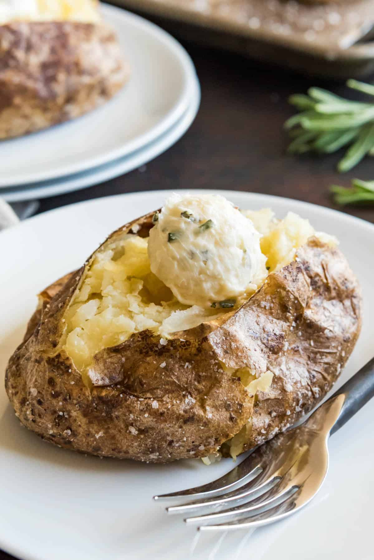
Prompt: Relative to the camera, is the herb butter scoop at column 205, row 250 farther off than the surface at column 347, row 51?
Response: No

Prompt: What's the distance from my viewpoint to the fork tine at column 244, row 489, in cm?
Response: ~31.4 centimetres

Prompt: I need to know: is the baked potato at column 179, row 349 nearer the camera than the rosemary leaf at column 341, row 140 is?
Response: Yes

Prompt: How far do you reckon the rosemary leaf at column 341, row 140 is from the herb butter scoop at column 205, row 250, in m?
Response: ~0.261 metres

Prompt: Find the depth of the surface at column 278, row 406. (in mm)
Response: ~332 millimetres

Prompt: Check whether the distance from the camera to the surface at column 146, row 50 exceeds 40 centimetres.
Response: Yes

